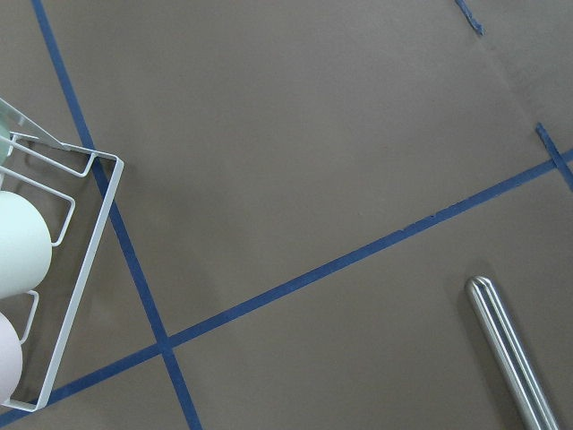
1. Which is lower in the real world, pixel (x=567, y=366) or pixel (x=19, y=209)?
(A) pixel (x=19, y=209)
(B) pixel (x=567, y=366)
(B) pixel (x=567, y=366)
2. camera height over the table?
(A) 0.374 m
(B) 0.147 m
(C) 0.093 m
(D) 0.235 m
(A) 0.374 m
